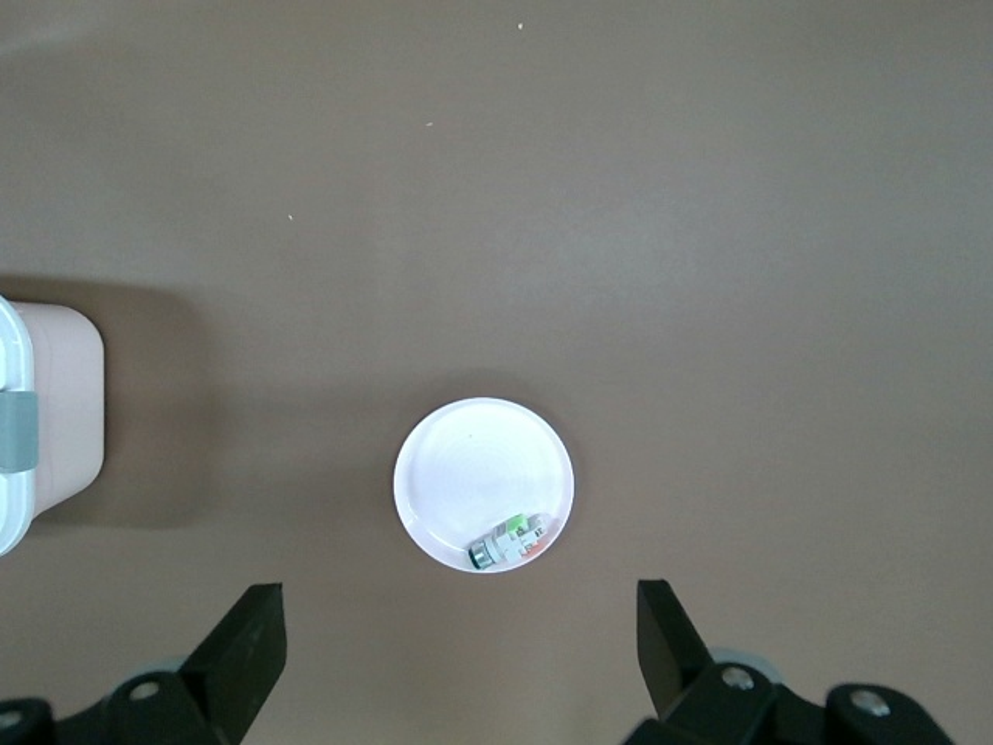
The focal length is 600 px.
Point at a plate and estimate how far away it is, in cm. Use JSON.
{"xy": [484, 461], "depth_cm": 62.8}
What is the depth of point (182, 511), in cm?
63.8
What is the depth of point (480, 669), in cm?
65.3
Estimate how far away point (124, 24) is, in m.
0.59
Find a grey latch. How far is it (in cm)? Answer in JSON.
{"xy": [19, 404], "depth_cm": 47.4}
